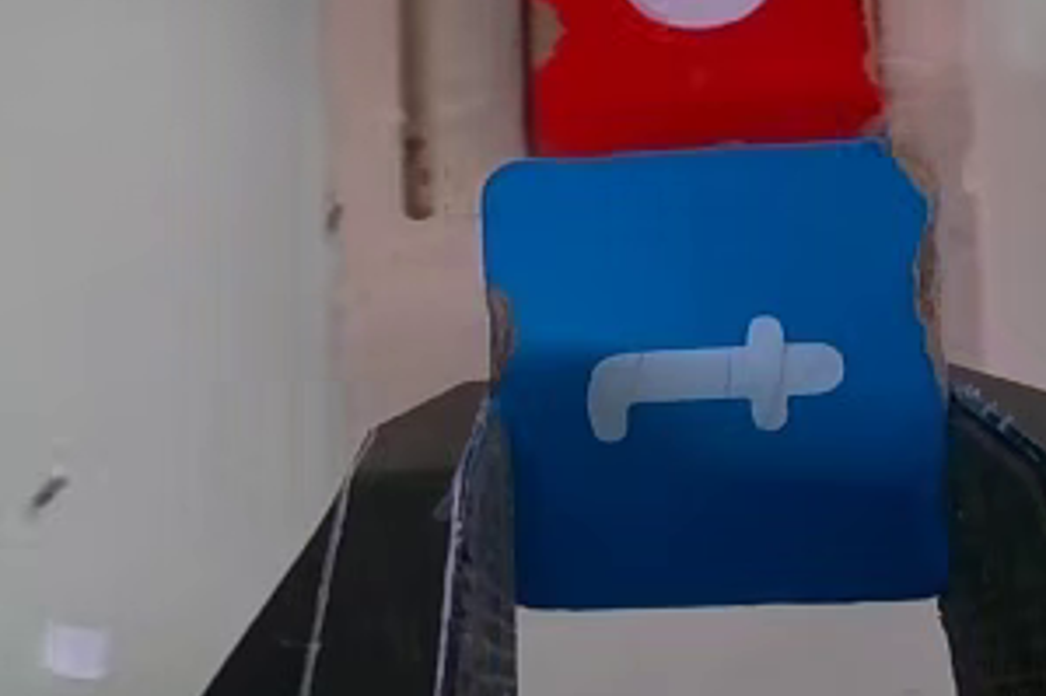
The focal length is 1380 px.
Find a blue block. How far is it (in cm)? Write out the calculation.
Location: (718, 386)
Endpoints: (702, 153), (733, 603)
Apparent size = sqrt((733 - 702)^2 + (603 - 153)^2) = 451 px
Physical size ≈ 3.0 cm
Distance = focal length * physical size / apparent size = 1380 * 3.0 / 451 = 9.2 cm
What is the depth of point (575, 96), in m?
0.117
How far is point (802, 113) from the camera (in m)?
0.117
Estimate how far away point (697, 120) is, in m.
0.116
